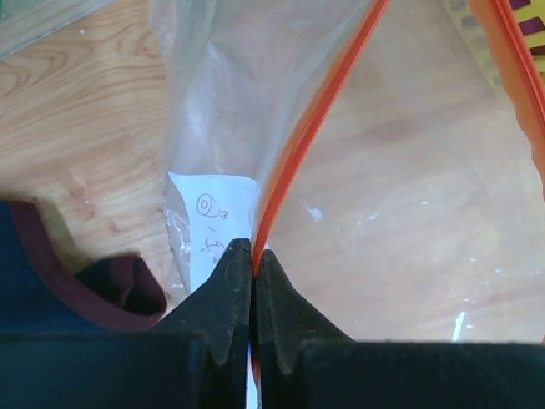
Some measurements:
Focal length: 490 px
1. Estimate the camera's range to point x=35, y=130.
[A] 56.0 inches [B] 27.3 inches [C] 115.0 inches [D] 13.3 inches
D
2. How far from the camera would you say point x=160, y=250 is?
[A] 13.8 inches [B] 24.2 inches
A
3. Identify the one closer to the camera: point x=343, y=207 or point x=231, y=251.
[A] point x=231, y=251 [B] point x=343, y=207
A
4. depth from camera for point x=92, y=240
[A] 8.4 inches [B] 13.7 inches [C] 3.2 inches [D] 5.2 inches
B
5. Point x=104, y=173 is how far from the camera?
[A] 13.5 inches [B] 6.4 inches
A
